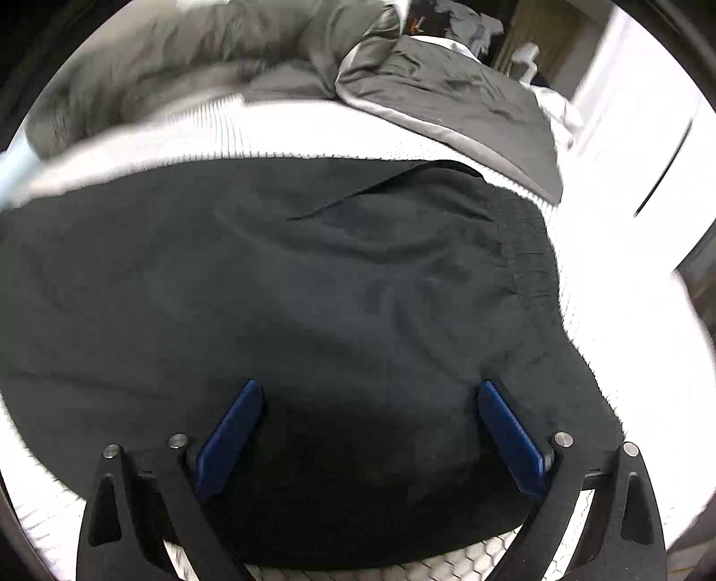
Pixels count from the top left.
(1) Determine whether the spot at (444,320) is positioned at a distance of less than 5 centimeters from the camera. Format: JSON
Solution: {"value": false}
